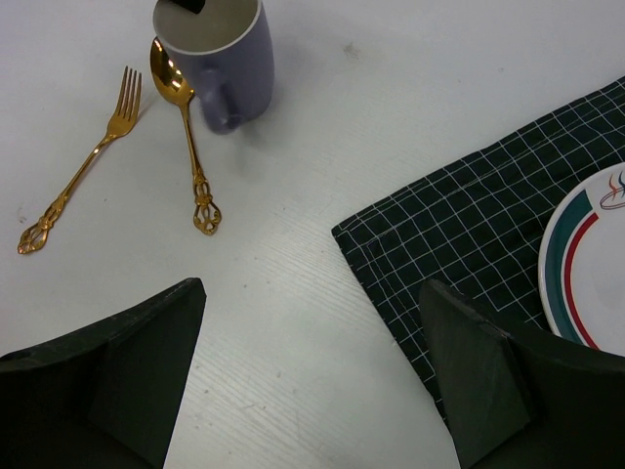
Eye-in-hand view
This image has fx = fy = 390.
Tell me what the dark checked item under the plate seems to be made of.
Woven fabric
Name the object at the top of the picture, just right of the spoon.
It is a light purple mug.
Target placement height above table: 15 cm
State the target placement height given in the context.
15 cm
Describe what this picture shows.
A gripper's two dark fingers reach over a white surface holding a gold fork and spoon, a purple mug, and a dark checked cloth with a plate on it.
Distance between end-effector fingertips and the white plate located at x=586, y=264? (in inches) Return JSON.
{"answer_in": 10}
